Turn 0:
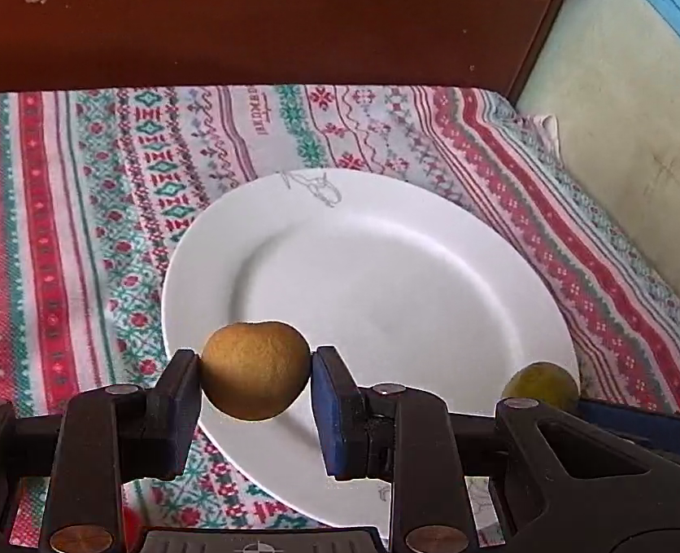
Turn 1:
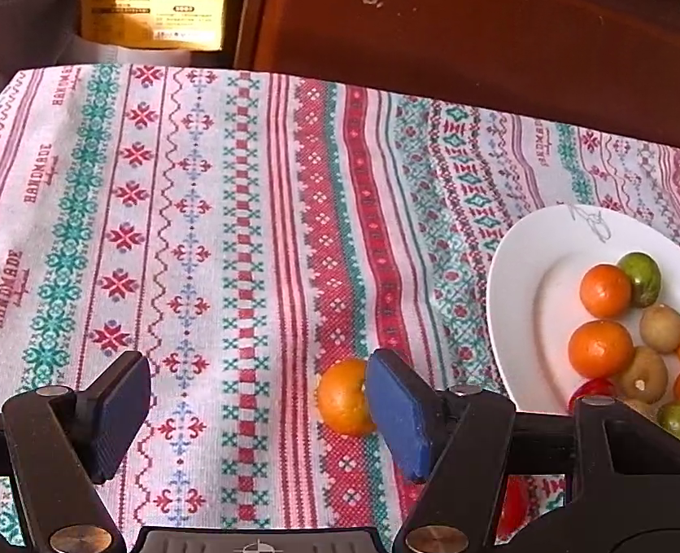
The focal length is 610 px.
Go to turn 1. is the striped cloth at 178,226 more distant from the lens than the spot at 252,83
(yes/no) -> No
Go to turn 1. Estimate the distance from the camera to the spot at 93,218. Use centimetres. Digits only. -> 27.4
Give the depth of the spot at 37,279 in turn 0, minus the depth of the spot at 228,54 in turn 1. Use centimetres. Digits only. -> -26.5
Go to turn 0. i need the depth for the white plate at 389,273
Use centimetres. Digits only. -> 31.4
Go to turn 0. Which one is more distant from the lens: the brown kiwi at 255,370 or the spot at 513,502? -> brown kiwi at 255,370
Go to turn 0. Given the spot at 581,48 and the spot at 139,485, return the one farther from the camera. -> spot at 581,48
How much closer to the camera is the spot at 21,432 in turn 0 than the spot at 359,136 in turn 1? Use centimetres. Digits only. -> 27.4
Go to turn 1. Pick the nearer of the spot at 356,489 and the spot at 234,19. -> spot at 356,489
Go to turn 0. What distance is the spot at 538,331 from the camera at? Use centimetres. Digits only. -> 30.6
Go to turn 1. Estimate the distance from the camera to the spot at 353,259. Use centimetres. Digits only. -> 30.2
